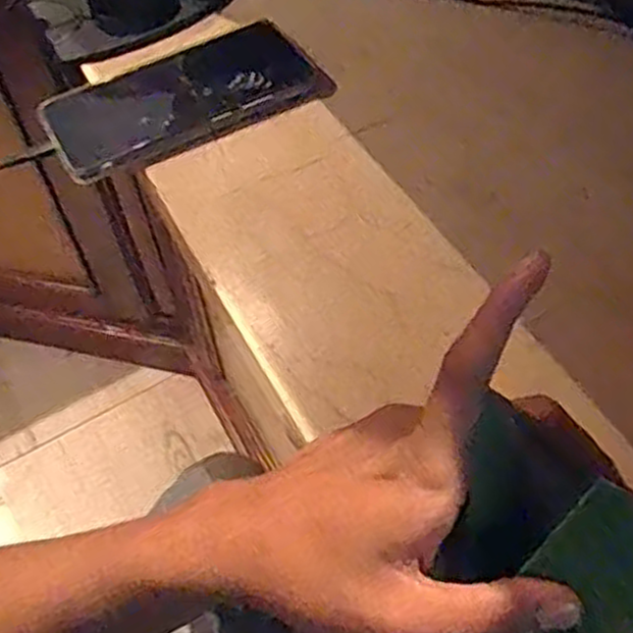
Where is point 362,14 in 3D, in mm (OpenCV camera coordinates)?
(34, -224, 562)

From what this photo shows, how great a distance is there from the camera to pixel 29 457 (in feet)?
4.17

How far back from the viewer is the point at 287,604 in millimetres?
294

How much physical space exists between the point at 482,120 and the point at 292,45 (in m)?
0.14

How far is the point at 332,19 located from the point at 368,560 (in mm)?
411

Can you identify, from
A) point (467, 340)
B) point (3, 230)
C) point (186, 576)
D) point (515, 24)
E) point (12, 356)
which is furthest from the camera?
point (12, 356)

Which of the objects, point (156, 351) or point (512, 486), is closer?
point (512, 486)

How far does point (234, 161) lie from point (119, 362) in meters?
0.98

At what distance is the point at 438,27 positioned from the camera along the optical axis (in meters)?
0.55

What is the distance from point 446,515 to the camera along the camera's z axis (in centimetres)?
28.1

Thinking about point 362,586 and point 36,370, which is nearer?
point 362,586

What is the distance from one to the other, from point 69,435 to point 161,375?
16.7 cm

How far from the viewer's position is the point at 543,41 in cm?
52.2

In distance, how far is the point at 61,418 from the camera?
1.29 metres

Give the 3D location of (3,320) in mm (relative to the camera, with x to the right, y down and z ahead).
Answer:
(-526, 3, 1348)

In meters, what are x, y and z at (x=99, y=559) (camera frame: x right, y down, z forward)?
(-0.092, 0.101, 0.350)

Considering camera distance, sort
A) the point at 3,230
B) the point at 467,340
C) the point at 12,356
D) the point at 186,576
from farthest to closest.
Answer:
the point at 12,356 > the point at 3,230 > the point at 186,576 > the point at 467,340

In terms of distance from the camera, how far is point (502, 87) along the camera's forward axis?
509 millimetres

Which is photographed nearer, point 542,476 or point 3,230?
point 542,476

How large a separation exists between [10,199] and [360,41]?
804 mm

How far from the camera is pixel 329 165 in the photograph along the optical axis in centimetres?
47.0

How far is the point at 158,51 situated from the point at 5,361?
981 mm

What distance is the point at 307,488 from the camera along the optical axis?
1.020ft
